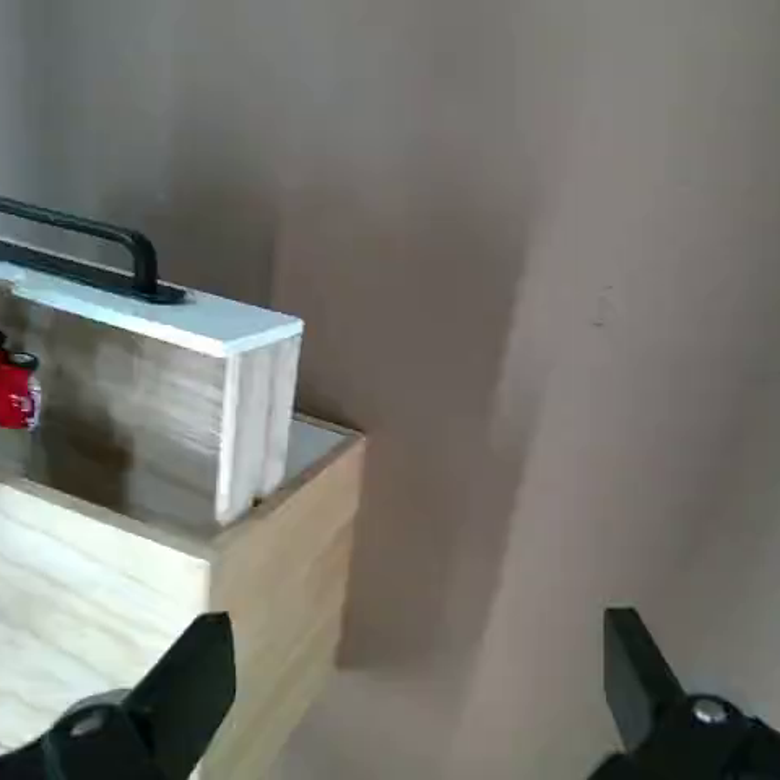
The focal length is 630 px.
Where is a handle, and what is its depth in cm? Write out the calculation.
Position in the image: (143, 285)
Edges: (52, 273), (68, 214)
Span in pixels = √((68 − 52)² + (273 − 214)²) = 61 px
Physical span ≈ 3.8 cm
Distance = focal length × physical span ÷ span in pixels = 630 × 3.8 ÷ 61 = 39.2 cm
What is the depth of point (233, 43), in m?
0.468
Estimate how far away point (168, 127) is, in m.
0.505
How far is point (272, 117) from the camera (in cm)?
47.6
